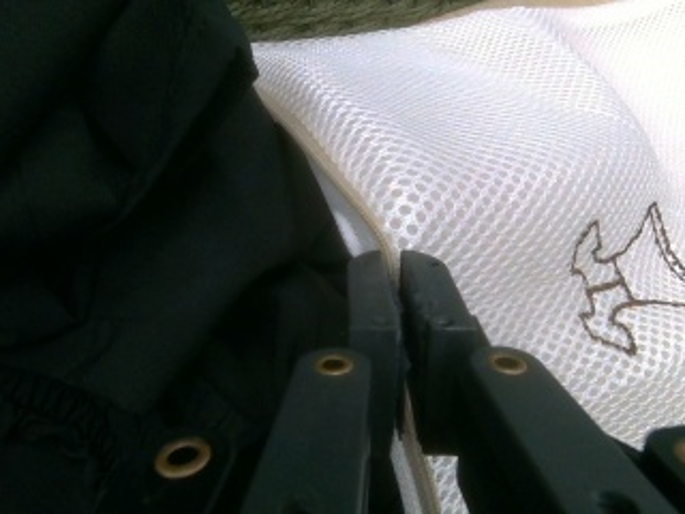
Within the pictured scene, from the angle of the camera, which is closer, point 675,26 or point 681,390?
point 681,390

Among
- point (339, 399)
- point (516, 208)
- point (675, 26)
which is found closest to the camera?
point (339, 399)

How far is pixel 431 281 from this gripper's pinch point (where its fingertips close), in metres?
0.020

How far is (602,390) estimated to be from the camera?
169 millimetres

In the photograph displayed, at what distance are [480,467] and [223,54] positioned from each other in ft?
0.297

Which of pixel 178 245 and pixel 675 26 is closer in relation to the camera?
pixel 178 245

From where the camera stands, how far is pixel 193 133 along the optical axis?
0.107 meters

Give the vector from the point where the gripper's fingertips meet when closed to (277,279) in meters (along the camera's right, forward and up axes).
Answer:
(-0.028, 0.013, 0.000)

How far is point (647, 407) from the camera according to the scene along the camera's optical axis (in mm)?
174

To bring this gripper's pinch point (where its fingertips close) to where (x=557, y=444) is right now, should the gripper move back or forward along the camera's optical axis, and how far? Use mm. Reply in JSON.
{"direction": "back", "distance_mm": 58}

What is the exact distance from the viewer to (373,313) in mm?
82

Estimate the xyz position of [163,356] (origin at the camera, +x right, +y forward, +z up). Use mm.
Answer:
(-40, 105, -22)

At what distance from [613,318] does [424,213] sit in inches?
4.08

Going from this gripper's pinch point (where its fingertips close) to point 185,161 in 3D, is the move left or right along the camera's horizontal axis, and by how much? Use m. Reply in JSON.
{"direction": "left", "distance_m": 0.049}

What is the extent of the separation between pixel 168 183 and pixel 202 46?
0.116 ft

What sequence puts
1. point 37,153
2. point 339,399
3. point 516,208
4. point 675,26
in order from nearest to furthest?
point 339,399 → point 37,153 → point 516,208 → point 675,26

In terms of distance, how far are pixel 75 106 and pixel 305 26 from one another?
18.9cm

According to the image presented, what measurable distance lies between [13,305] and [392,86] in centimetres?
14.1

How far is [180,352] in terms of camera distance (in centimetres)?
10.7

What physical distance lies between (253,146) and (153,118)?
0.115 feet

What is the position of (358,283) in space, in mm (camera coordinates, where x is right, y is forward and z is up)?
(3, 94, -5)

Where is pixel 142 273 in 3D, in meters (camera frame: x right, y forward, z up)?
(-0.049, 0.115, -0.004)

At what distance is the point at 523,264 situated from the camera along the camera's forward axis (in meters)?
0.160

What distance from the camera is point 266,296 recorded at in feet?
0.411

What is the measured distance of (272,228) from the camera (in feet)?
0.393

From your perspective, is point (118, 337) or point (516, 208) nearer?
point (118, 337)

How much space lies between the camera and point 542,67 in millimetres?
214
